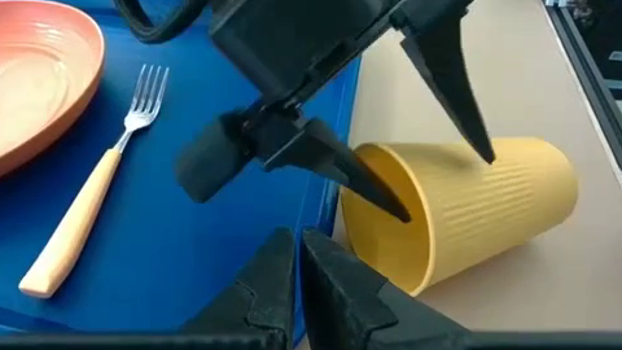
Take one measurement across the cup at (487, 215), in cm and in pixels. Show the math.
Actual size ≈ 12.5 cm
Edge pixels: (345, 221), (571, 212)
Apparent size = √((571 − 345)² + (221 − 212)²) = 226 px
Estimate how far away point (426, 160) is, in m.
0.20
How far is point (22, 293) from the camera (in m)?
0.24
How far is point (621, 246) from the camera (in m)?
0.25
